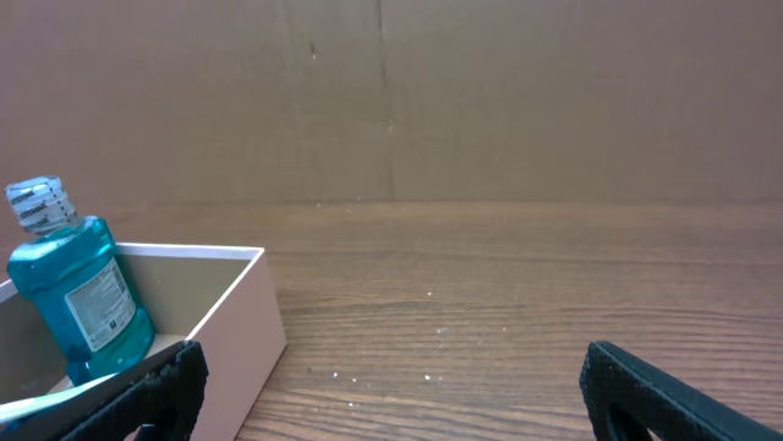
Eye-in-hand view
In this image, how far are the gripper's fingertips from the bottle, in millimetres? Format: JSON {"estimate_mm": 303}
